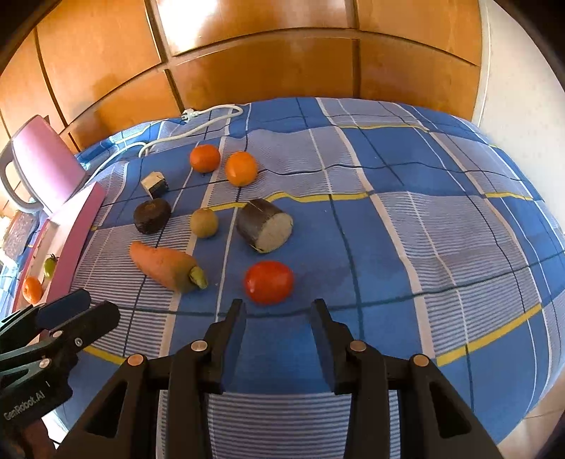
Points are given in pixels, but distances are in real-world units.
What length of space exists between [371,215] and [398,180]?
2.66 inches

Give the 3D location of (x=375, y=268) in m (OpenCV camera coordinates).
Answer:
(0.068, 0.016, 0.140)

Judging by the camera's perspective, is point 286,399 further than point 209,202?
No

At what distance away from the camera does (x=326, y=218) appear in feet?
0.592

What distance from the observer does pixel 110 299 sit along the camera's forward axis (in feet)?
0.513

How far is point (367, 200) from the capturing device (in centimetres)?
18.6

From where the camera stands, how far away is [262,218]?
14.8 centimetres

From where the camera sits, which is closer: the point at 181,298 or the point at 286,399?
the point at 286,399

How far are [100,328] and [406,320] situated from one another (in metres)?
0.191

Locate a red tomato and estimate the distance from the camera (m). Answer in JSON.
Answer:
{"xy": [269, 282], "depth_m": 0.130}

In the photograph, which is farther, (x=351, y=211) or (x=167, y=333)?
(x=351, y=211)

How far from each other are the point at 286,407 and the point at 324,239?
0.122 meters

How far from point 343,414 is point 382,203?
172 mm

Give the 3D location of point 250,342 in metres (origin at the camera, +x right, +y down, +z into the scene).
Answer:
(-0.017, 0.060, 0.125)

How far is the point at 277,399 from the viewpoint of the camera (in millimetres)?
102

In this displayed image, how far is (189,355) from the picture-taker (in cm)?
7.0

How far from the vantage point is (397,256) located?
0.143 meters

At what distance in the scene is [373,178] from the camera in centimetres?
20.4
